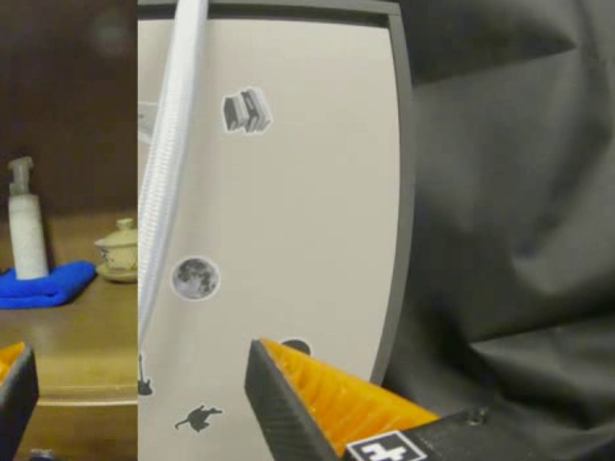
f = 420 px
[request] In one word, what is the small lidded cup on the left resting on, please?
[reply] Saucer
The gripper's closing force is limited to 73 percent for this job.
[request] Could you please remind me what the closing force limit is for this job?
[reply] 73 percent
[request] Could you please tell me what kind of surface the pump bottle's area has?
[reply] A brown wooden surface
[request] Find the distance between the spot at pixel x=15, y=174 and the camera. Use centimetres. Say it as you would aloud.
[reply] forty-four centimetres
[request] Depth of the folded blue cloth at x=25, y=286 from the viewer? Use centimetres. Say it as you would aloud.
[reply] thirty-seven centimetres
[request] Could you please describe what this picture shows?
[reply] A gripper with orange pads is in front of a pale grey-framed panel with stickers and a white hose, with a pump bottle, a blue cloth and a small lidded cup on a wooden surface to the left and dark creased material to the right.
[request] In this picture, how far from the camera is the white pump bottle at x=26, y=219? Use centimetres. Say it as you would aloud.
[reply] forty-four centimetres
